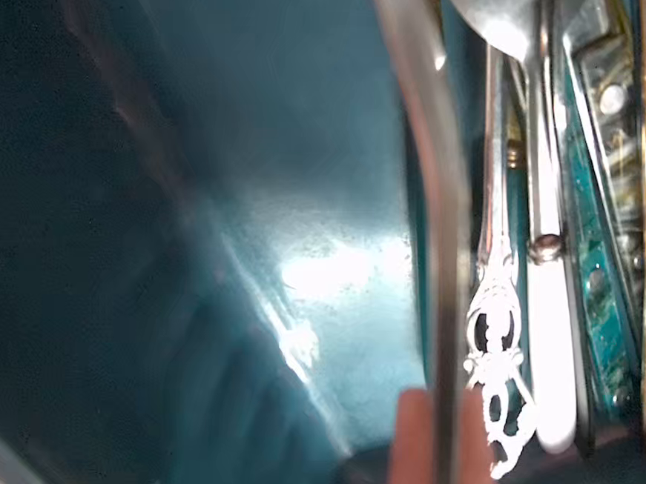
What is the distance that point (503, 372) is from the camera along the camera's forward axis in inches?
5.21

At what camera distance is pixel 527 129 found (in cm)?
10.5

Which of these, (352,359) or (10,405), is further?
(352,359)

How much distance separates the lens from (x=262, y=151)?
0.129 metres

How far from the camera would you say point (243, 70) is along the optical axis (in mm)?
122

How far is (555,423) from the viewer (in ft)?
0.481

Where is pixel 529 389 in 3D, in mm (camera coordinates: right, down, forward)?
(61, 41, 137)

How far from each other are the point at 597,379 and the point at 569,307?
0.031 metres

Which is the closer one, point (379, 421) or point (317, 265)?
point (317, 265)

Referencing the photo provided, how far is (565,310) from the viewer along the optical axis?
0.407 feet

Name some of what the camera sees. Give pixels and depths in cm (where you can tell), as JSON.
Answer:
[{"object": "white handle", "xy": [551, 350], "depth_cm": 13.0}, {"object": "ornate silver handle", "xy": [492, 365], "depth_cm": 13.2}, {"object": "spoon", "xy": [435, 120]}]

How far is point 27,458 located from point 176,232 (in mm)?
56

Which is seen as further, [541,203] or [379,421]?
[379,421]

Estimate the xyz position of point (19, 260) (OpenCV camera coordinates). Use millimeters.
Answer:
(-47, 3, 94)

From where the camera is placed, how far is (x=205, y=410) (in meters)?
0.123

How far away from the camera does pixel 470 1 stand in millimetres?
93

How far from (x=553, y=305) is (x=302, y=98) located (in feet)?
0.264

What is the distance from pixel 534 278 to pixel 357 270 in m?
0.048
